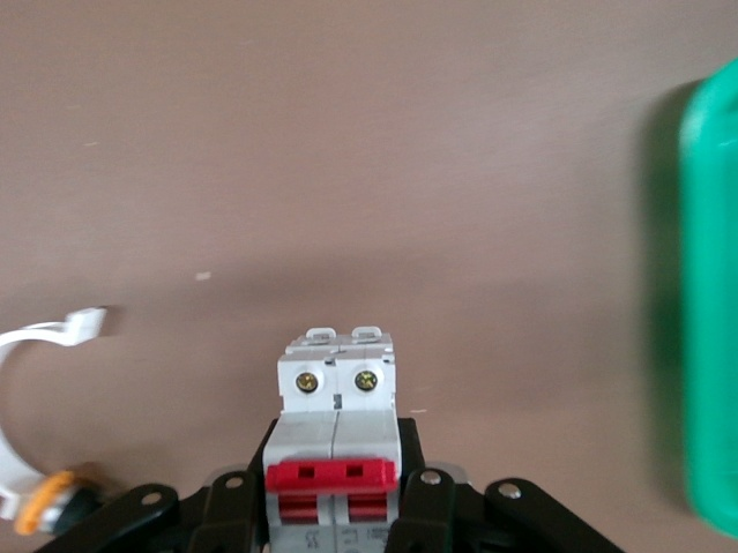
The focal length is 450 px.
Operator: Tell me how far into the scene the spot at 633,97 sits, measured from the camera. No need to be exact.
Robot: 25 centimetres
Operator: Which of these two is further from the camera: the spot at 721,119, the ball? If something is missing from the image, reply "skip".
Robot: skip
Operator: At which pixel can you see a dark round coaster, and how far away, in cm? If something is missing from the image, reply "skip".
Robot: skip
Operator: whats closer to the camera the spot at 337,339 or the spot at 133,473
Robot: the spot at 337,339
